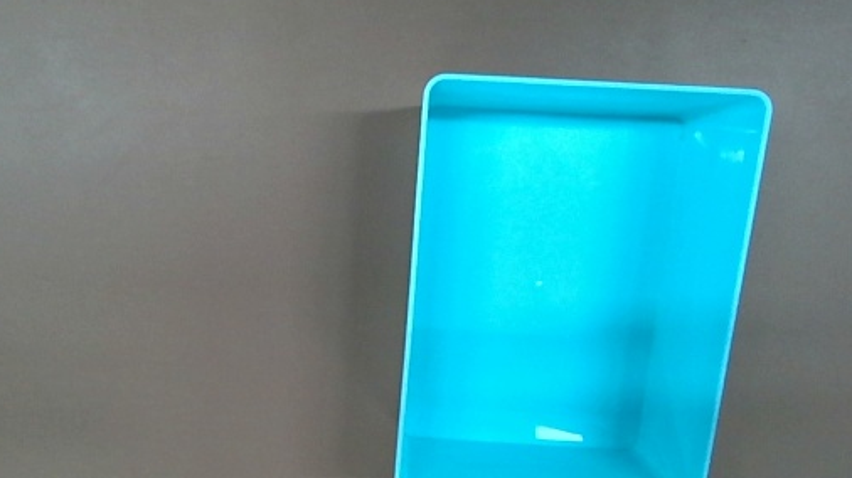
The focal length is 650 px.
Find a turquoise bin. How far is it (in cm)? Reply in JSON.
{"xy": [583, 224], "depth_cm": 56.4}
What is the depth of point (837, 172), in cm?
54.6
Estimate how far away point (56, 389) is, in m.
0.615
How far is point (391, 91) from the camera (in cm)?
54.9
